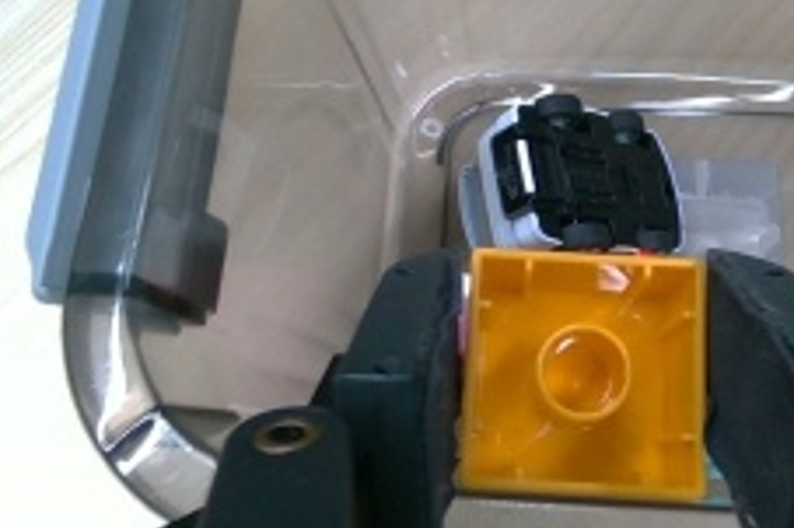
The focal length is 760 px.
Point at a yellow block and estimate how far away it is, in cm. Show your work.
Pixel: (582, 407)
Edges: (466, 369), (703, 381)
Span in pixels = √((703 − 466)² + (381 − 369)²) = 237 px
True span ≈ 3.2 cm
Depth = focal length × true span / span in pixels = 760 × 3.2 / 237 = 10.3 cm
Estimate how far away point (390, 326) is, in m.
0.086
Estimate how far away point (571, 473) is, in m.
0.098
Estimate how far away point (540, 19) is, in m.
0.264
